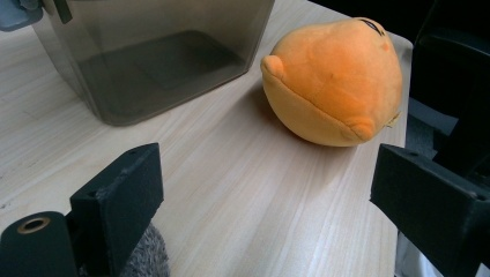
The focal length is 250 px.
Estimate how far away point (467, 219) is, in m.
0.063
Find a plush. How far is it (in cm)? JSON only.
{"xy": [331, 66], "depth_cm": 19.7}
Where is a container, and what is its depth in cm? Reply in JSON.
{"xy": [143, 53], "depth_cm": 19.0}
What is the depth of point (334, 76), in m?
0.196
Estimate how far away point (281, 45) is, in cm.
22.0
